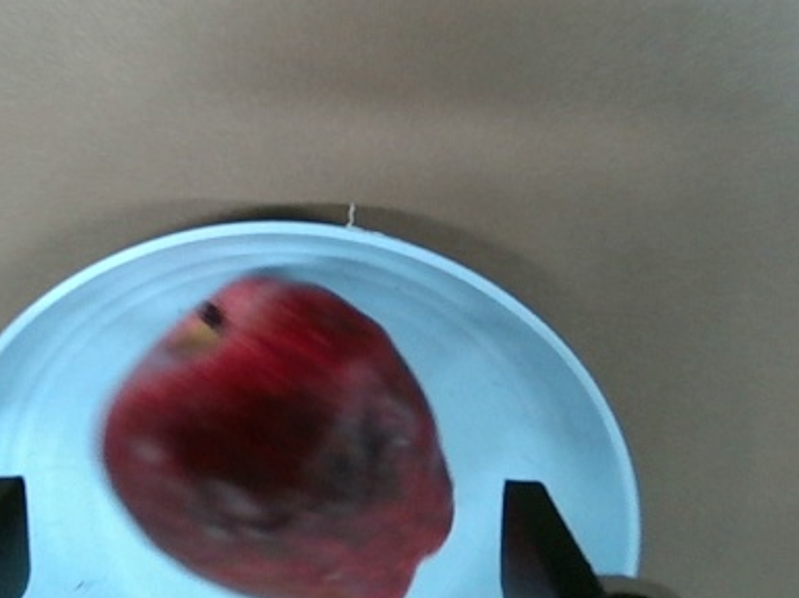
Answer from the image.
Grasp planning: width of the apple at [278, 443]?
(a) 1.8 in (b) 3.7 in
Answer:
b
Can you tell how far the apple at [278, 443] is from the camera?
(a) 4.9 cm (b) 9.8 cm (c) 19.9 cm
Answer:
c
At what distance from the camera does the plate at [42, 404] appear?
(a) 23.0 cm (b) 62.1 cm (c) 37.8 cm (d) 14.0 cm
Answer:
a
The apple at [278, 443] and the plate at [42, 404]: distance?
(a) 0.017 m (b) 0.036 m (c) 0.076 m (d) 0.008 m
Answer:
c
